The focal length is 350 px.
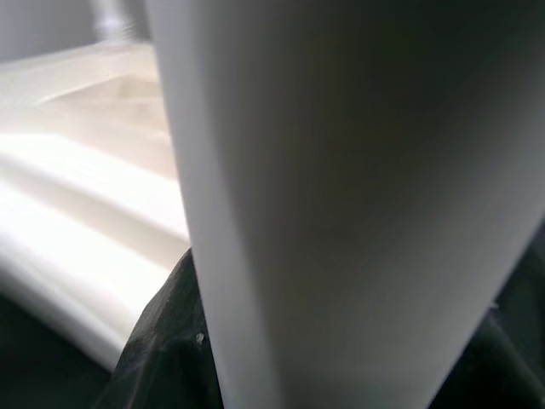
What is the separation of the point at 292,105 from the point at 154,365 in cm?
4.6

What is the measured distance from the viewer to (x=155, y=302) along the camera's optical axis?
0.066 metres

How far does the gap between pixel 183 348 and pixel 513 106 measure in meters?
0.064

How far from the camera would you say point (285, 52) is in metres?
0.049

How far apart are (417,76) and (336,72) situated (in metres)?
0.011

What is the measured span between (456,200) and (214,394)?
0.175 feet

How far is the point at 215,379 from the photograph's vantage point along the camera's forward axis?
0.062 m

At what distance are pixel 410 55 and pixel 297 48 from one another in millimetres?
16

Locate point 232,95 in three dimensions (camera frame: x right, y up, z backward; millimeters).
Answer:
(-6, 15, -50)

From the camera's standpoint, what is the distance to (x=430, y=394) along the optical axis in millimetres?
63

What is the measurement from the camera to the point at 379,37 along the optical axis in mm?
46

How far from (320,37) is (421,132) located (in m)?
0.020

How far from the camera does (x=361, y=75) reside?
48mm

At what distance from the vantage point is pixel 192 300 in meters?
0.064

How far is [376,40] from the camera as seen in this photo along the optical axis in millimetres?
47

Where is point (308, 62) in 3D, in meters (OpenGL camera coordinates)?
(0.005, 0.020, -0.049)

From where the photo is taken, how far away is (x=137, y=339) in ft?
0.199

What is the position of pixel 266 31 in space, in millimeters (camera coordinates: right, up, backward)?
(-1, 24, -48)
